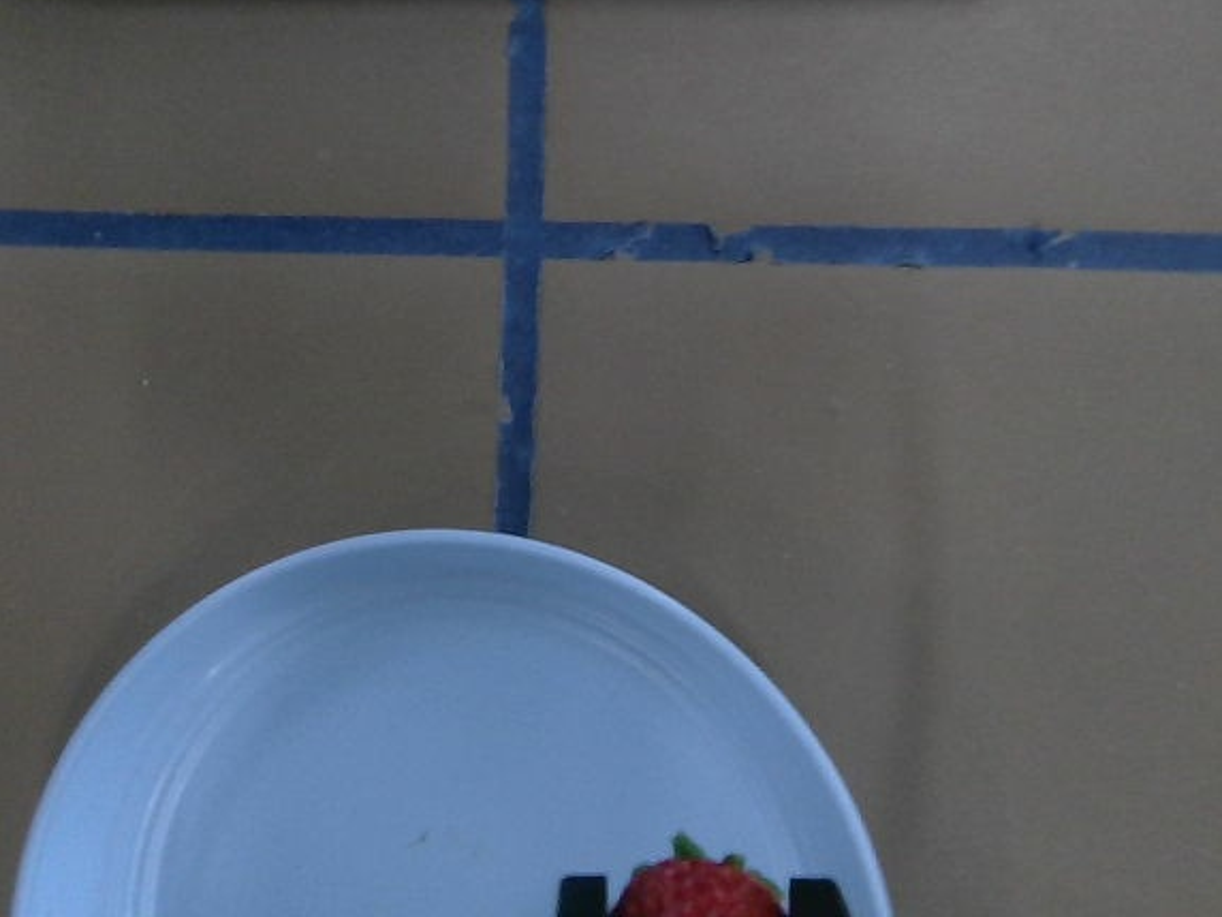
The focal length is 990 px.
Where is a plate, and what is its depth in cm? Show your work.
Pixel: (441, 747)
Edges: (82, 723), (804, 723)
Apparent span = 804 - 82 = 722 px
Physical span ≈ 16.6 cm
Distance = focal length * physical span / apparent span = 990 * 16.6 / 722 = 22.8 cm
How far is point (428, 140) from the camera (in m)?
0.256
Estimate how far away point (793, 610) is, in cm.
24.3
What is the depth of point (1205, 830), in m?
0.234
